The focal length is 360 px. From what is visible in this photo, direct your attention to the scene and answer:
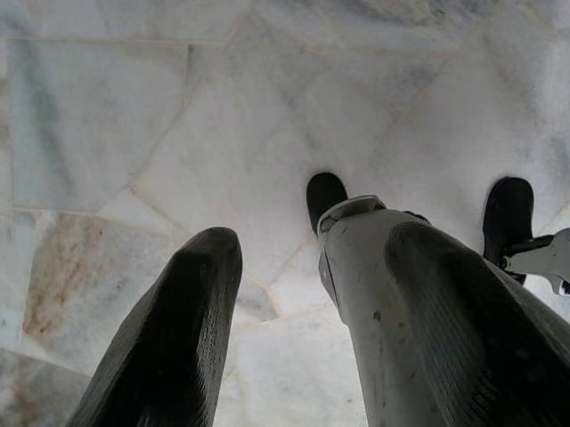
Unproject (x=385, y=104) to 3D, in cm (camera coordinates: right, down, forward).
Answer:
(16.6, -18.7, 62.5)

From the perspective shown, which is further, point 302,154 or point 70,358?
point 70,358

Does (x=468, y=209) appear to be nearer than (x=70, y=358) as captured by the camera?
Yes

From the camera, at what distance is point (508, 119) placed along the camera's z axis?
0.614 metres

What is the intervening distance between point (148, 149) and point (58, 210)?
22.1 cm

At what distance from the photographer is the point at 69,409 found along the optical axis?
2.459 ft

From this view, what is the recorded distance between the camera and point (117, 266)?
70.1cm

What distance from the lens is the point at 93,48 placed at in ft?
2.154

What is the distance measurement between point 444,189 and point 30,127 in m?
0.772

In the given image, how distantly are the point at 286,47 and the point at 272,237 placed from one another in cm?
33.3

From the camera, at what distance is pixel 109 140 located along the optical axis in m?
0.673

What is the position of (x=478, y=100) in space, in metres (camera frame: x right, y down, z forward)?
(0.323, -0.191, 0.615)

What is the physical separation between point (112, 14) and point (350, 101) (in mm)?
453

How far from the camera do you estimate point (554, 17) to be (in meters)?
0.596

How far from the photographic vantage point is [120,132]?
2.193 feet

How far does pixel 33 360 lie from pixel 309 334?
57.4cm

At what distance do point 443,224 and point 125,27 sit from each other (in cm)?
66.7

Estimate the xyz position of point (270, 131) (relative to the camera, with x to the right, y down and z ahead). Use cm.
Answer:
(-3.2, -14.5, 64.3)

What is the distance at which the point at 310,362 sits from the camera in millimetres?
688

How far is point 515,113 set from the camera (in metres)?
0.613
